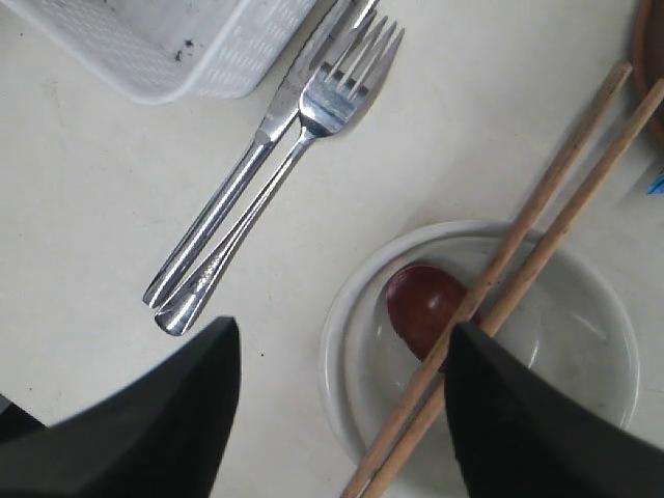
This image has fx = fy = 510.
does the camera sit more than 13 cm from pixel (160,157) -> Yep
i need the depth for pixel (521,216)
I need it in cm. A rough figure will do. -> 19 cm
Find the depth of pixel (627,190). I need it in cm. A rough figure will do. -> 24 cm
Would you say pixel (591,315) or pixel (166,170) is farther from the camera? -> Pixel (166,170)
How far is pixel (256,304) from me, looking through this camera, in cm? A rough figure will do. -> 28 cm
the depth at pixel (153,221), in cm? A rough figure will do. -> 28 cm
